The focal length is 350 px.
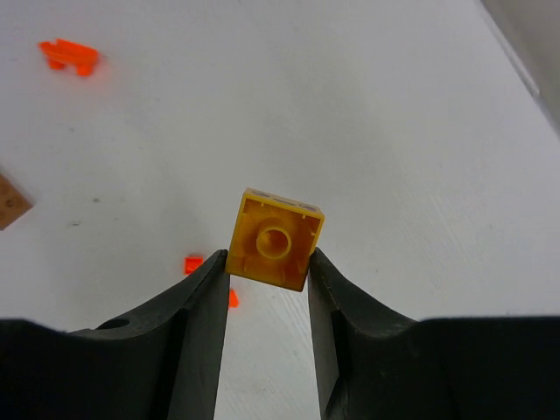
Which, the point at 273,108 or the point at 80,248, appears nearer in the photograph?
the point at 80,248

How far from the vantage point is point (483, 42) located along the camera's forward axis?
1.370 feet

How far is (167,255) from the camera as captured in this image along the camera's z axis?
1.021 ft

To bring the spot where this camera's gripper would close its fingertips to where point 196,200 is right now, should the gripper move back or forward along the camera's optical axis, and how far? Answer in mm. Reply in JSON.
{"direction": "forward", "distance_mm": 175}

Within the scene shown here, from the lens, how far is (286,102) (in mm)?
356

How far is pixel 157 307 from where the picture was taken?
0.282 ft

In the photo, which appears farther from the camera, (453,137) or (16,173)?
(453,137)

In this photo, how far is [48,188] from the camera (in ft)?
0.993

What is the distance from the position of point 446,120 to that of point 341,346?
1.277 feet

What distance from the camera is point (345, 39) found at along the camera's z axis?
15.04 inches

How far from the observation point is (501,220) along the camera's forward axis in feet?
1.243

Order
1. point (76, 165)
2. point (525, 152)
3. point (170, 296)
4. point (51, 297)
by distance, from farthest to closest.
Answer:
point (525, 152), point (76, 165), point (51, 297), point (170, 296)

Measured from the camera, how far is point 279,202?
5.03 inches

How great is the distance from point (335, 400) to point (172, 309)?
0.043 metres

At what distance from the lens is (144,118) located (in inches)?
12.91

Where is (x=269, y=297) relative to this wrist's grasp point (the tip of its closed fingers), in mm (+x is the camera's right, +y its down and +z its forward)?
(-6, 60, 172)

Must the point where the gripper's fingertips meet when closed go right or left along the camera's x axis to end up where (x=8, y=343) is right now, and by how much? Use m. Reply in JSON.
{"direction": "left", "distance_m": 0.021}

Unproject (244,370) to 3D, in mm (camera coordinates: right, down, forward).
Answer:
(-33, 141, 306)

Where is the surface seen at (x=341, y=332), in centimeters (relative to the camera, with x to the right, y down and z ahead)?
(1.2, 2.4, 6.8)

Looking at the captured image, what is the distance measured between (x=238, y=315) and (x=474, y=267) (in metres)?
0.251

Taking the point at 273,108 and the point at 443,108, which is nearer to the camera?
the point at 273,108

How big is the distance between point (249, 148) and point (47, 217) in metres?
0.190

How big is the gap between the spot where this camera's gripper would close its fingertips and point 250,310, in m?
0.182

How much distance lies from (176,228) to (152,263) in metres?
0.037

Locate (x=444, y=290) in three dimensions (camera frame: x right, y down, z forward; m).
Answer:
(0.167, 0.081, 0.353)

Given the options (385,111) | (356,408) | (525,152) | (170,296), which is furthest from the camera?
(525,152)

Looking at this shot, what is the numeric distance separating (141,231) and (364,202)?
0.711 ft
